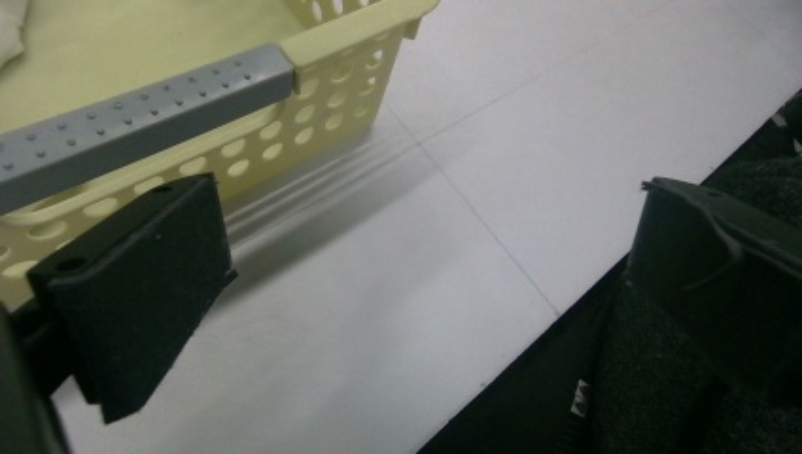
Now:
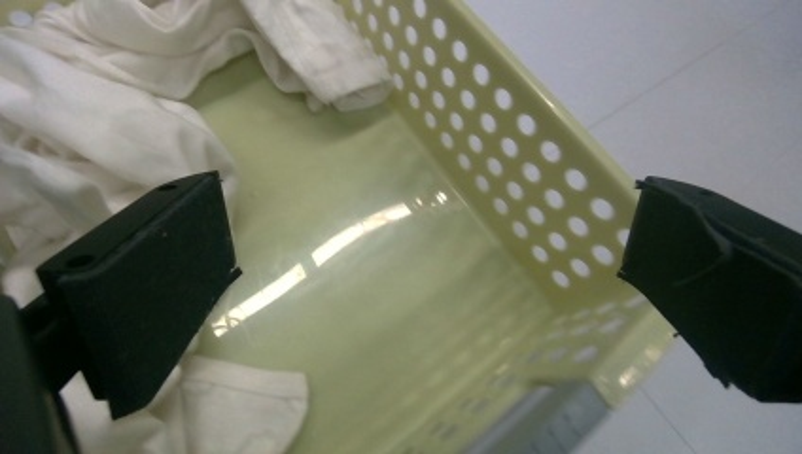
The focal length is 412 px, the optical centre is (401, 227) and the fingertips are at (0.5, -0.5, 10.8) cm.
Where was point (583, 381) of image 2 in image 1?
[271, 44]
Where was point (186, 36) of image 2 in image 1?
out of view
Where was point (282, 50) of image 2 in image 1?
out of view
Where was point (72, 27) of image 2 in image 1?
out of view
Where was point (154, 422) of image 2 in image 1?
out of view
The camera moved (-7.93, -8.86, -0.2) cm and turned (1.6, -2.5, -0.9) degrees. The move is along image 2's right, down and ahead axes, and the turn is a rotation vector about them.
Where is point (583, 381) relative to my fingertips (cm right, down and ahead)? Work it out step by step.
In image 1: (271, 44)
Lens distortion: small
With the camera's turn undone = (271, 44) rotated by (-1.6, 2.5, 0.9) degrees = (295, 58)
Shift in y = 58 - 381 = -323 px
Pixels from centre = 58 - 227 = -169 px
Depth = (focal length × move down - pixels from centre × move ahead) / shift = (412 × (-8.86) - (-169) × (-0.2)) / (-323) = (-3650.32 - 33.8) / (-323) = -3684.12 / (-323) = 11.4 cm
Right of the camera = (x - centre x) × depth / focal length = (583 - 401) × 11.4 / 412 = 5.0 cm
Down from the camera = (y - centre y) × depth / focal length = (381 - 227) × 11.4 / 412 = 4.3 cm
From the fingertips = (right, down, depth) - fingertips = (5.0, 4.3, 11.4) - (0.5, -0.5, 10.8) = (4.5, 4.8, 0.6) cm
Is that point where the fingertips would close? no
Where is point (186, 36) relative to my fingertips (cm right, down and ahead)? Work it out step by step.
In image 1: out of view, so can't triangulate
Estimated depth ≈ 19.8 cm
Right of the camera = (x - centre x) × depth / focal length = (186 - 401) × 19.8 / 412 = -10.3 cm
Down from the camera = (y - centre y) × depth / focal length = (36 - 227) × 19.8 / 412 = -9.2 cm
From the fingertips = (right, down, depth) - fingertips = (-10.3, -9.2, 19.8) - (0.5, -0.5, 10.8) = (-10.8, -8.7, 9.0) cm
Is that point where the fingertips would close? no
